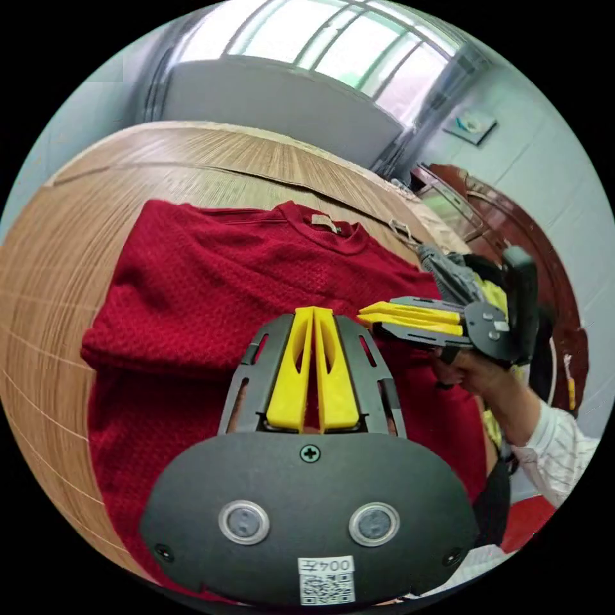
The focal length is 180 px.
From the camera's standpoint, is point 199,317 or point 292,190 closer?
point 199,317

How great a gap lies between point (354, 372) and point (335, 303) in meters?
0.162

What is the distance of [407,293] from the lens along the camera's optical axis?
333 millimetres

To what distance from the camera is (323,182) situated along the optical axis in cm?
54.1

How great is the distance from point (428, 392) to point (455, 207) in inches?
66.13

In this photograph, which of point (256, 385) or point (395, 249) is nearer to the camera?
point (256, 385)

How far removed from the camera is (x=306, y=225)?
332 millimetres

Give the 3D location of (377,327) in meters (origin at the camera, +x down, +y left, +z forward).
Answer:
(0.016, -0.073, 0.188)

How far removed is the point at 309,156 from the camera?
0.746m

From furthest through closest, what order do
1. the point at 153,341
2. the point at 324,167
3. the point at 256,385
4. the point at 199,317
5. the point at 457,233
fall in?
the point at 457,233 > the point at 324,167 > the point at 199,317 > the point at 153,341 > the point at 256,385

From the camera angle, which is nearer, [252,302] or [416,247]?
[252,302]

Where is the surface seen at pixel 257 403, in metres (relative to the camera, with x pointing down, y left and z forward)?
(0.036, 0.021, 0.065)

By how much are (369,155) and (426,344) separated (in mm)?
2522

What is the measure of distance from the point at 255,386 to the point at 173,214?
25.8 centimetres

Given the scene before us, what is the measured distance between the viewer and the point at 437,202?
47.66 inches

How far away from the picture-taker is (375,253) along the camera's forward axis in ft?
1.288

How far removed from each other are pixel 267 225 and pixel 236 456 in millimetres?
317

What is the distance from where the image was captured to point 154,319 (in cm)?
13.2

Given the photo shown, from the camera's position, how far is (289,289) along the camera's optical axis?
221 millimetres

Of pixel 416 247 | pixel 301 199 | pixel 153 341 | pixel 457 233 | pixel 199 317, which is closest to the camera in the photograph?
pixel 153 341

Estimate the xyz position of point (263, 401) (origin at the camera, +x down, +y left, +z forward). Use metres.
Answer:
(0.036, 0.018, 0.066)

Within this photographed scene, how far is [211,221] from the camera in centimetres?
21.7

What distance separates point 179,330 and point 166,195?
0.312 meters
